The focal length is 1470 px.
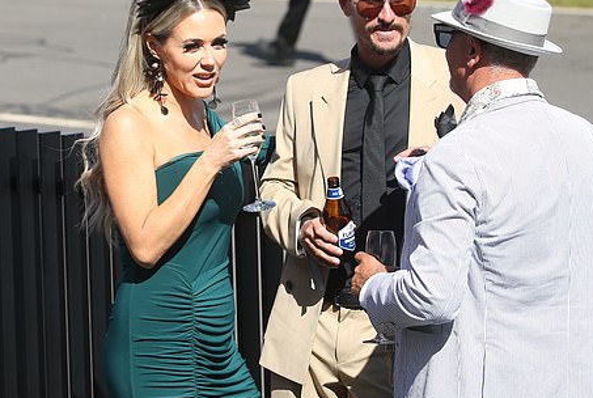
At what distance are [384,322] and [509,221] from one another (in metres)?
0.51

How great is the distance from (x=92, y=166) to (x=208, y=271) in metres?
0.57

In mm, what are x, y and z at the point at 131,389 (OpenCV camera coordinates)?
(-507, 586, 4536)

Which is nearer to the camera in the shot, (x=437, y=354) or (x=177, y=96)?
(x=437, y=354)

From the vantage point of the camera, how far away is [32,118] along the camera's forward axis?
12.1m

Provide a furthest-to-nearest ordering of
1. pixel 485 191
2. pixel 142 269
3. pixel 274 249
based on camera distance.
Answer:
1. pixel 274 249
2. pixel 142 269
3. pixel 485 191

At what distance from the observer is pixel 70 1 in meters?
18.1

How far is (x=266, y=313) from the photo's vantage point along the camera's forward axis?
5395 millimetres

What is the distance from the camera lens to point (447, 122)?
4516mm

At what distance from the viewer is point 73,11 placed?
686 inches

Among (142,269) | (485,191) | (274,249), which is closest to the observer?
(485,191)

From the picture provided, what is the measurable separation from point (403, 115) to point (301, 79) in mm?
368

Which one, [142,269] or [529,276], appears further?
[142,269]

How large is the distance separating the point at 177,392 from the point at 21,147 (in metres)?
1.45

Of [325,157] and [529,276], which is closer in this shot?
[529,276]

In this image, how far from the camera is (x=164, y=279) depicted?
14.8ft

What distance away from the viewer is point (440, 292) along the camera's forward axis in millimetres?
3652

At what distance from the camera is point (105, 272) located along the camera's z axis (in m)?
5.56

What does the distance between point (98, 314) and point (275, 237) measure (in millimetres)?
1175

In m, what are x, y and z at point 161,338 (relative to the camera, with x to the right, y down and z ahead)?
(-0.41, 0.43, 4.51)

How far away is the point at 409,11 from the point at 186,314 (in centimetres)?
121

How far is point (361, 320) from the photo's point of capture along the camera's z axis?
4641mm

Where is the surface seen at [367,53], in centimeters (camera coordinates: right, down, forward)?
(23, -48, 480)
